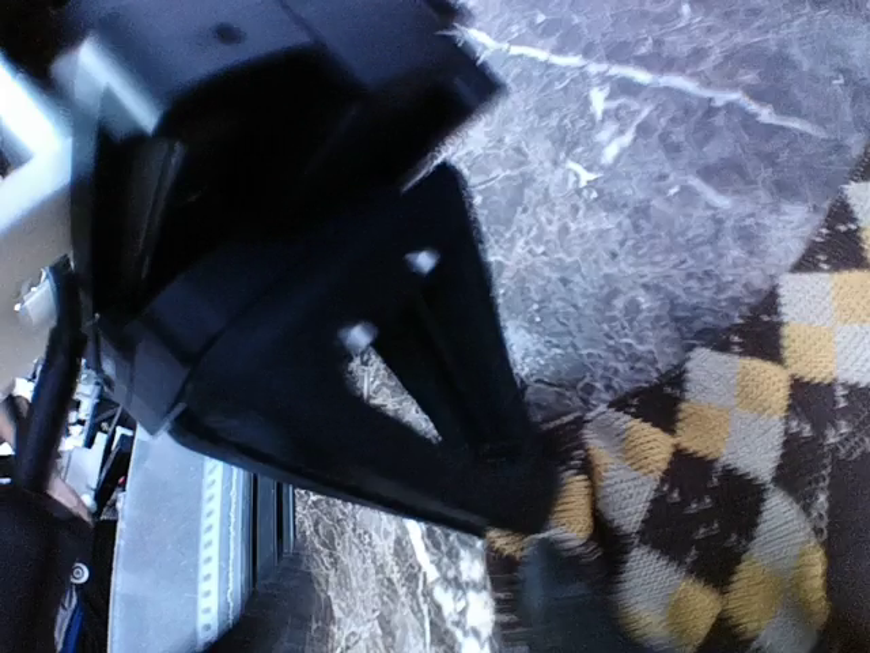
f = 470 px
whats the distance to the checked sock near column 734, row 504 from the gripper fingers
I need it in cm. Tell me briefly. 6.6cm.
